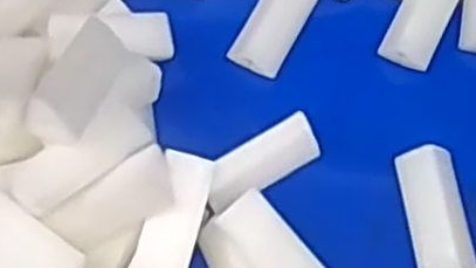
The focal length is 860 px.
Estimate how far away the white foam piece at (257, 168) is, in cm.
31.4
